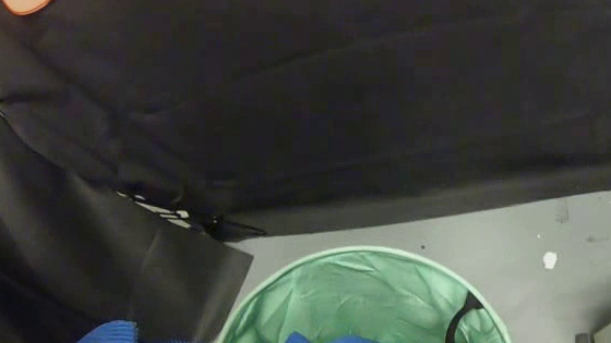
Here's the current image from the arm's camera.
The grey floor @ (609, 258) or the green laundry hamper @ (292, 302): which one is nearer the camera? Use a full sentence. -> The nearer to the camera, of the grey floor @ (609, 258) and the green laundry hamper @ (292, 302), is the green laundry hamper.
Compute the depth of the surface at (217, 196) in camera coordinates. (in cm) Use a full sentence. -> In this image, the depth of the surface at (217, 196) is roughly 96.1 centimeters.
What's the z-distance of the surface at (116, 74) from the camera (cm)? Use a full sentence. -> In camera coordinates, the surface at (116, 74) has a depth of 62.9 centimeters.
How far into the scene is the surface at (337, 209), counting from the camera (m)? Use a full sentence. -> The estimated depth of the surface at (337, 209) from the camera is 0.977 meters.
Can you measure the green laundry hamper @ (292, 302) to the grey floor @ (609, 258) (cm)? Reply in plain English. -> Straight-line distance, the green laundry hamper @ (292, 302) to the grey floor @ (609, 258): 81.9 centimeters.
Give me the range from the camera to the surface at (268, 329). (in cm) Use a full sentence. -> The camera is separated from the surface at (268, 329) by 49.1 centimeters.
